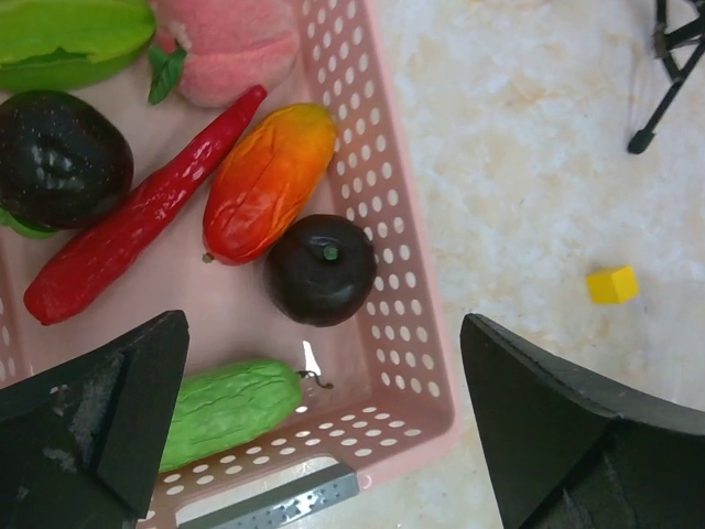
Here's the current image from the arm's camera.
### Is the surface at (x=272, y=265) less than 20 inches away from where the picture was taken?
yes

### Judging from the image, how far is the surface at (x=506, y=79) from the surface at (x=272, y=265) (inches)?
10.4 inches

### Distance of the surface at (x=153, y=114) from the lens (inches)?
10.7 inches

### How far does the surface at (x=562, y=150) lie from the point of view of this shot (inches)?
16.3 inches

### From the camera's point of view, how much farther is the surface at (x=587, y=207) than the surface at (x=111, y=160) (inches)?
8.2 inches

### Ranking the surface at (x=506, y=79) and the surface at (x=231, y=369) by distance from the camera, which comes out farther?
the surface at (x=506, y=79)

